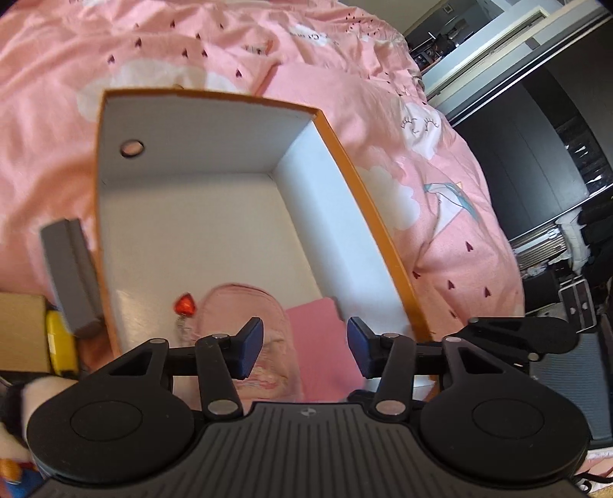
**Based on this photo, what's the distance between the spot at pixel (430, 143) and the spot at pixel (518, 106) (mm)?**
1391 mm

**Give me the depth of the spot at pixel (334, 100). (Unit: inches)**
13 in

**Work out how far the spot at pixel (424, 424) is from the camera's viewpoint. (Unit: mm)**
51 mm

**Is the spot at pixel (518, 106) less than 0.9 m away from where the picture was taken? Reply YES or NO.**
NO

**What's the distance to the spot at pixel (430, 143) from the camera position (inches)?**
21 in

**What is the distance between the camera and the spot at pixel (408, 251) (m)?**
0.32 m

